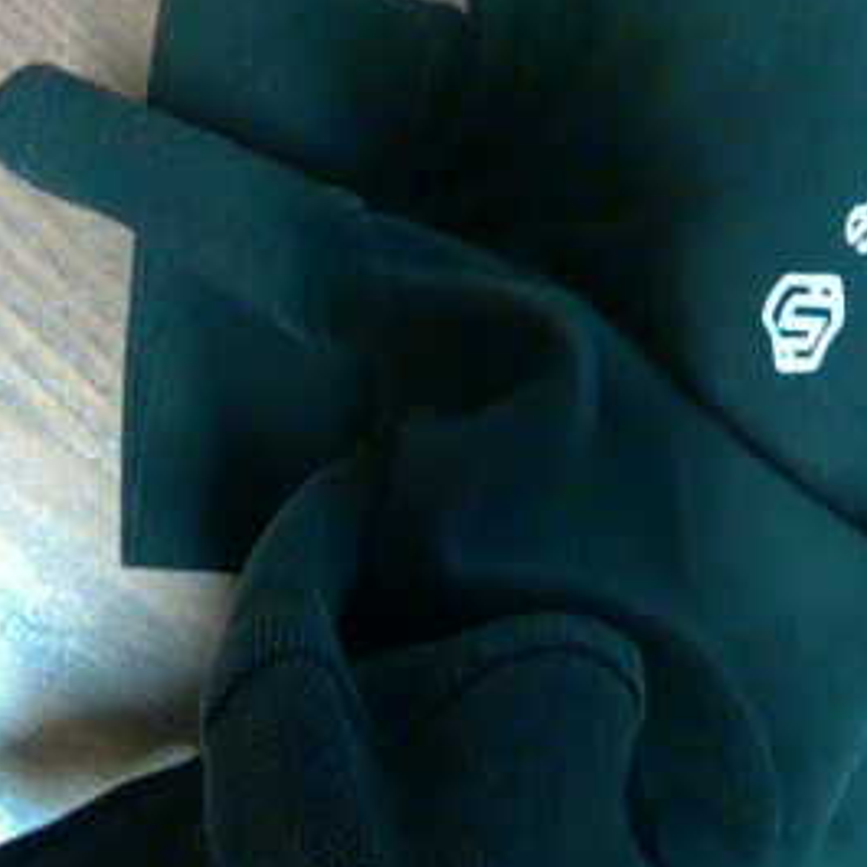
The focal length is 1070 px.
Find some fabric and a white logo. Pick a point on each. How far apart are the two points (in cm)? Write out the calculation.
Fabric: pixel (819, 381), depth ≈ 27.5 cm
White logo: pixel (806, 309), depth ≈ 26.8 cm
Gap in the image plane ≈ 1.8 cm
Depth gap = 27.5 - 26.8 = 0.7 cm
Distance = √(gap in the image plane² + depth gap²) = √(1.8² + 0.7²) = 1.9 cm
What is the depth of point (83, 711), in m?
0.239
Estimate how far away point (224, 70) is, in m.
0.239
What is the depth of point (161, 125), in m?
0.228
